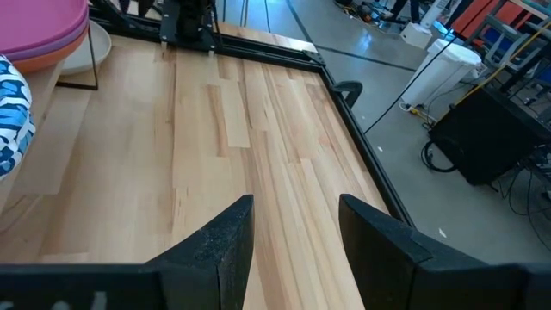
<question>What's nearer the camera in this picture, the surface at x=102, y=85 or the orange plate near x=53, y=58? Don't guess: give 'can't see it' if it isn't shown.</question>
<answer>orange plate near x=53, y=58</answer>
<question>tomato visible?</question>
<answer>No.</answer>
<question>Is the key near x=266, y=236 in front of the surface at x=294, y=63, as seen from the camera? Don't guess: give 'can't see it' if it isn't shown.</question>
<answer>can't see it</answer>
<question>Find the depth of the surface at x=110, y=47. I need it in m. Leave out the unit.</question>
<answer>0.536</answer>
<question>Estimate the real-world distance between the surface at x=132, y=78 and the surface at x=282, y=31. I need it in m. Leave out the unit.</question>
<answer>2.786</answer>
